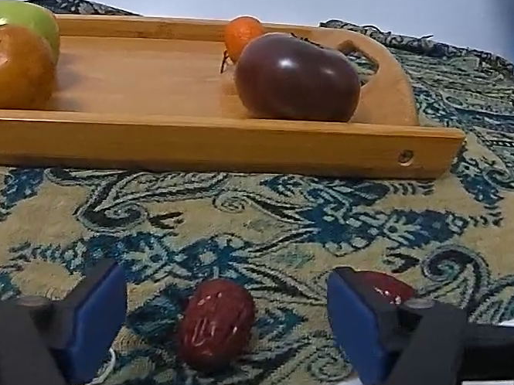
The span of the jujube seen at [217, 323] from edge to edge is 2 cm.
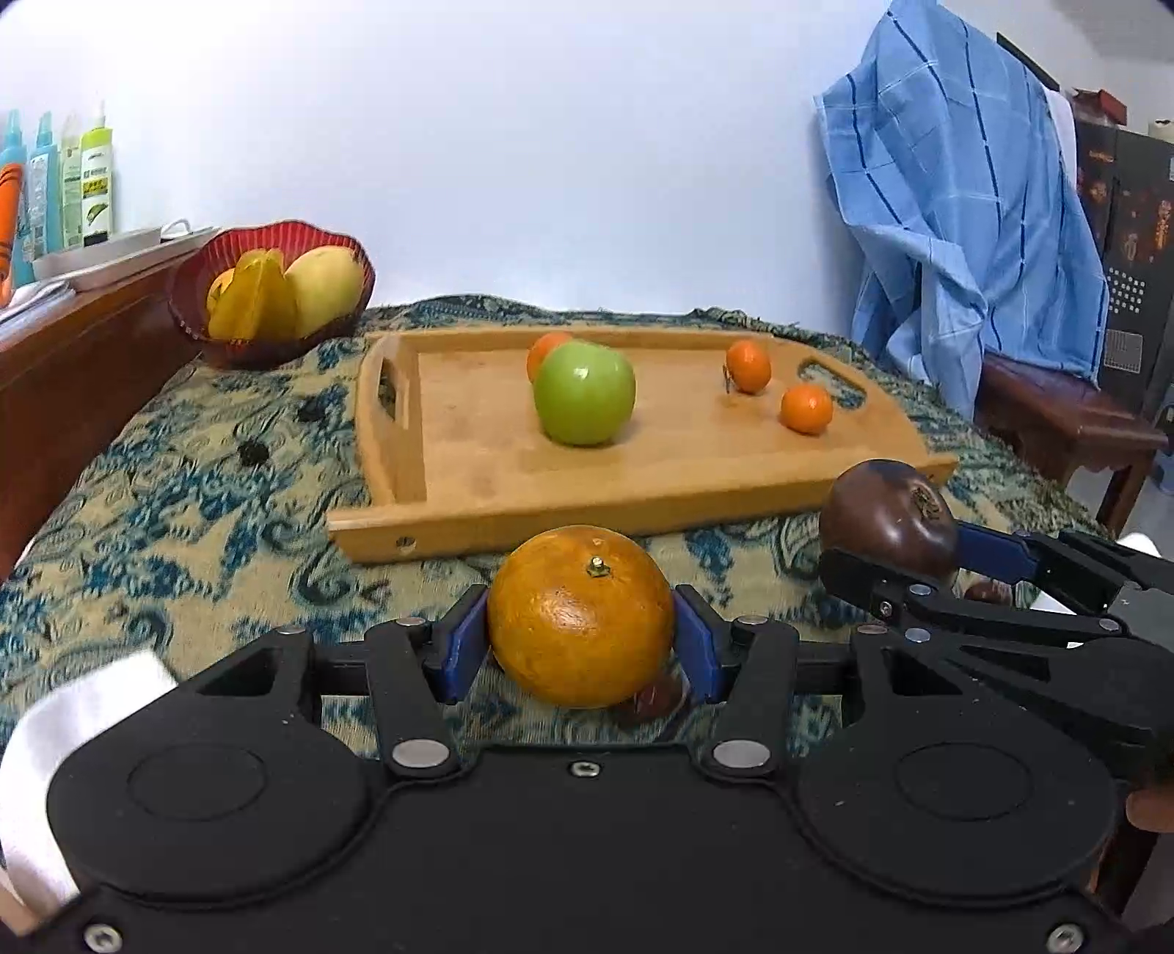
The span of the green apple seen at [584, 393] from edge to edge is 6 cm.
